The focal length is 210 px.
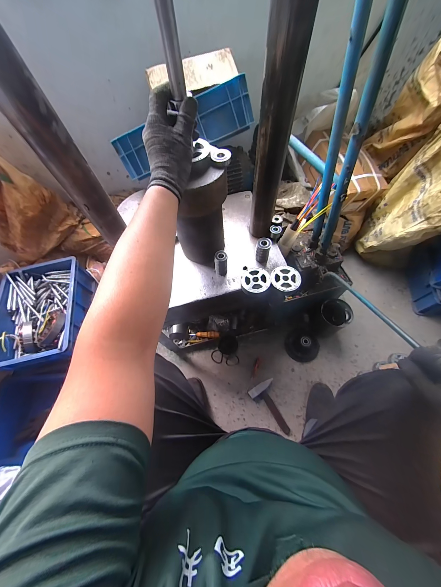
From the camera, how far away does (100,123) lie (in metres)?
0.822

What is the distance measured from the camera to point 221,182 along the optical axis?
415mm

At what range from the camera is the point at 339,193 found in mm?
514

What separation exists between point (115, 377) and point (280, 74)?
0.496m

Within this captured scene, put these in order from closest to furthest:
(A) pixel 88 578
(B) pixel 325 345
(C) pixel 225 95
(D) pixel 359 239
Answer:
(A) pixel 88 578
(C) pixel 225 95
(B) pixel 325 345
(D) pixel 359 239

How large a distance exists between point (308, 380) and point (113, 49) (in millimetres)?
1377

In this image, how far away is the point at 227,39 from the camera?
67.3 cm

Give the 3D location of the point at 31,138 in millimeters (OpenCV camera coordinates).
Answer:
(-290, -238, 317)

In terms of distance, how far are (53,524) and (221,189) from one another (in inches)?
19.19

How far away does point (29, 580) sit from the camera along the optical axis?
12.4 cm

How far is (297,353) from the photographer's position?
903mm

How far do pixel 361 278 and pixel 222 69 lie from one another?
1056 millimetres

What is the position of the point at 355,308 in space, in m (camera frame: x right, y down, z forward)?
(0.674, 0.075, 1.032)

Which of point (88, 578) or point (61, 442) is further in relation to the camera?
point (61, 442)

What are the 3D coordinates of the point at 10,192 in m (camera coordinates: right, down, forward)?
(-0.768, -0.372, 0.757)

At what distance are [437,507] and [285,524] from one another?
13.74 inches

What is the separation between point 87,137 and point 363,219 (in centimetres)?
132.9

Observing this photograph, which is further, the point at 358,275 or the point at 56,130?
the point at 358,275

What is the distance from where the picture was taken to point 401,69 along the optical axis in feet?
3.029

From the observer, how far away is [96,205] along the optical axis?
1.448 ft

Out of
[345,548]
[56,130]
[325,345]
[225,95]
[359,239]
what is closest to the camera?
[345,548]

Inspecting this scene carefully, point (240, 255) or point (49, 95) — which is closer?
point (240, 255)

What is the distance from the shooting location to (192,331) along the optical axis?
0.974 m
